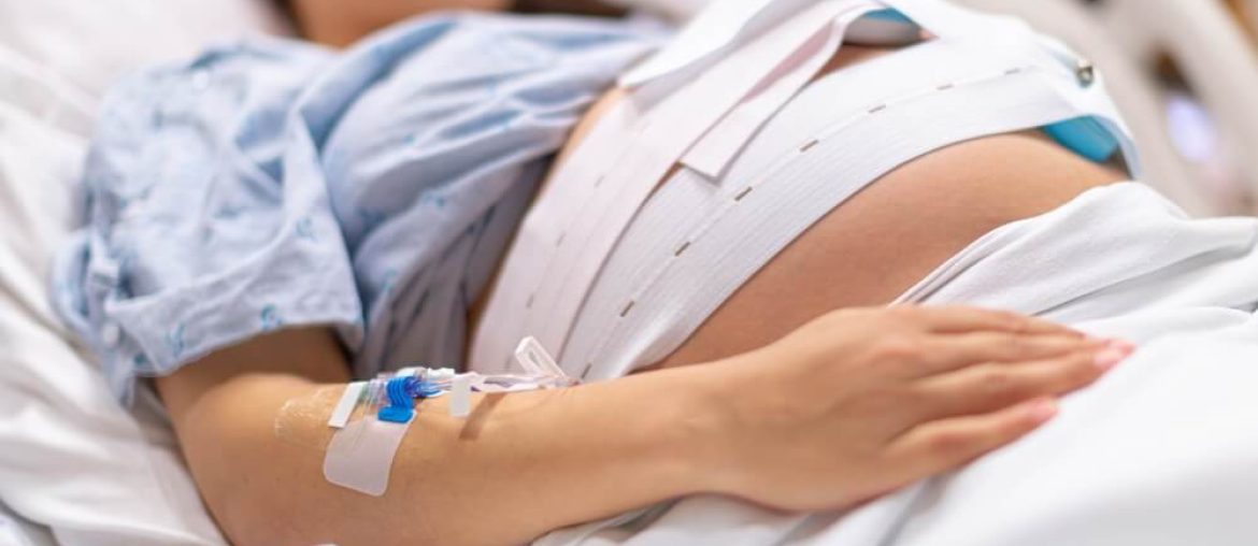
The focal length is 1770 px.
How much distance separates the camera from the white adhesive tape at (363, 455)?
about 29.3 inches
the depth at the blue patterned hospital gown at (326, 185)?
about 36.1 inches
How far away does the white elastic strap at (772, 197) sit from the point where this was shot?
about 30.9 inches
How far is the spot at pixel (90, 429) from where the picture was taken?
about 33.5 inches
distance camera the spot at pixel (771, 214)
about 30.7 inches
